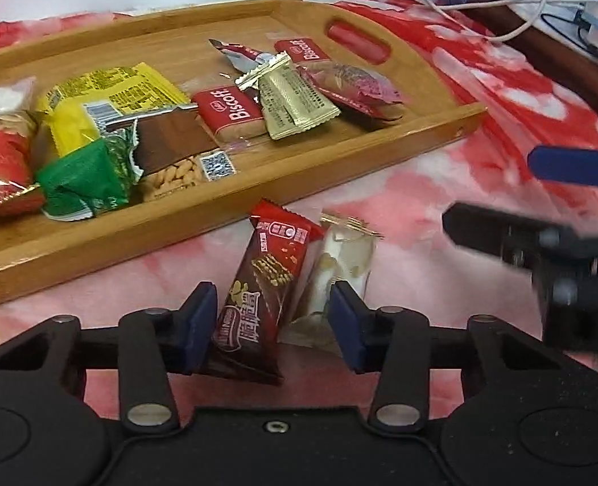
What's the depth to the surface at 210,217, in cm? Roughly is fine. about 20 cm
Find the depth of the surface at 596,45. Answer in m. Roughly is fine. about 0.43 m
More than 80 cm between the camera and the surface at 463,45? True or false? false
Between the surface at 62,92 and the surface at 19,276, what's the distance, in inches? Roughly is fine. about 5 in
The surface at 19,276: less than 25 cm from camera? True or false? true
